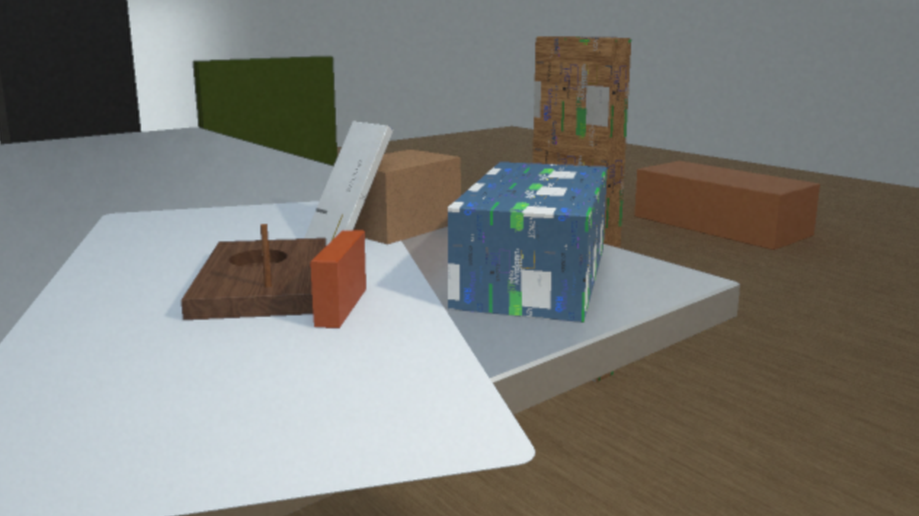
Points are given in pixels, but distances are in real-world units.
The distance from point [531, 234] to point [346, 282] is 5.0 inches.
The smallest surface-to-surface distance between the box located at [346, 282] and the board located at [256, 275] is 0.2 inches.
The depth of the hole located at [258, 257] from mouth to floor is 0.4 inches.
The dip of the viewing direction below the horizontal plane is 18°.
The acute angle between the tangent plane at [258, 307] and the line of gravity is 0°.
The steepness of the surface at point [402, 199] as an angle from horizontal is 90°.
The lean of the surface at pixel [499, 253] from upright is 0°.
